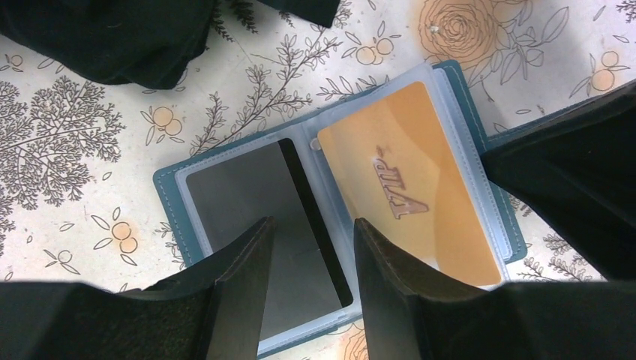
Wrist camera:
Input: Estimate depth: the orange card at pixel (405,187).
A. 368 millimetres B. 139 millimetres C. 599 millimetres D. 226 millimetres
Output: B
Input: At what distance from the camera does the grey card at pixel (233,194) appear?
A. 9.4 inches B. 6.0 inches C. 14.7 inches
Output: B
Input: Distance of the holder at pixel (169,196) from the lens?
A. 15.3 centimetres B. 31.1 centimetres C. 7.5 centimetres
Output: A
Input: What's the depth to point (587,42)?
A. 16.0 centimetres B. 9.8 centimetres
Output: A
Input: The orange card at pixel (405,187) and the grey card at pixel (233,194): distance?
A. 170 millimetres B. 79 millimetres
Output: B
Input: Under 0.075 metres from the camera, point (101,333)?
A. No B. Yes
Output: B
